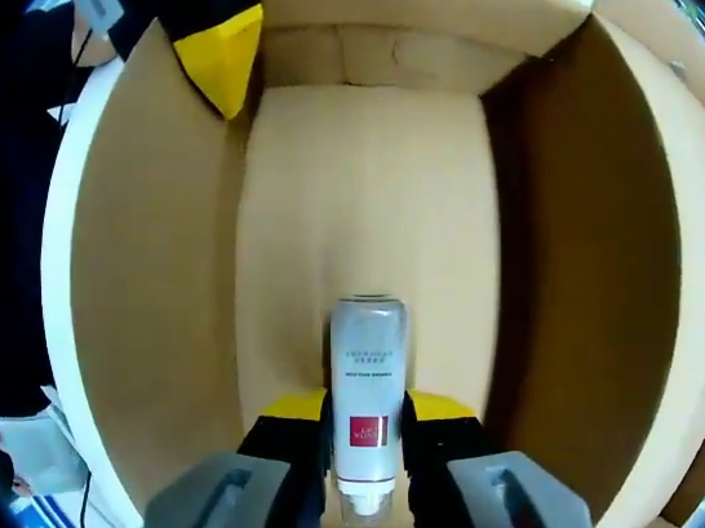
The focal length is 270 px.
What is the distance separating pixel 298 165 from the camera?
128 millimetres

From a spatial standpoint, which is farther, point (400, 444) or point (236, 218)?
point (236, 218)

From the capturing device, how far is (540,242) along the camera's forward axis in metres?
0.111

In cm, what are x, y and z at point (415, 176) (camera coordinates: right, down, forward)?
(3.1, -4.3, 12.7)

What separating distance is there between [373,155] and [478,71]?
7.7 centimetres

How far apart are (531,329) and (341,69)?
16.6 centimetres

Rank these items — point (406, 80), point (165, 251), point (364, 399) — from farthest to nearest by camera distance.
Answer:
1. point (406, 80)
2. point (364, 399)
3. point (165, 251)

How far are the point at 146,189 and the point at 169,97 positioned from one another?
32 mm

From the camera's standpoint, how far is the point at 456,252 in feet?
0.411

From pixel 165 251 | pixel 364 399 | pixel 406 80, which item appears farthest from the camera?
pixel 406 80

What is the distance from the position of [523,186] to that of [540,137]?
30mm

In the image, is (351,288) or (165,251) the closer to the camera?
(165,251)

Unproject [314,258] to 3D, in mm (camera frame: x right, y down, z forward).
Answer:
(-18, -2, 126)

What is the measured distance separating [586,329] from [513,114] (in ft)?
0.395

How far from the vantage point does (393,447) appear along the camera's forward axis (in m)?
0.096

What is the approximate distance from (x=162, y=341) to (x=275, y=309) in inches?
2.37

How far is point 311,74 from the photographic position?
0.118m

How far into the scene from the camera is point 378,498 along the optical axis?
0.305 ft

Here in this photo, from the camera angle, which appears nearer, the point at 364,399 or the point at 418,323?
the point at 364,399

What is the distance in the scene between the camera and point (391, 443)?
0.096 meters

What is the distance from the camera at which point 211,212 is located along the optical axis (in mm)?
102

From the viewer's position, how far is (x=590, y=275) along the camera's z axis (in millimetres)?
78

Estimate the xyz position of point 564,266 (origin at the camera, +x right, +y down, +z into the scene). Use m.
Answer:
(0.095, 0.001, 0.094)
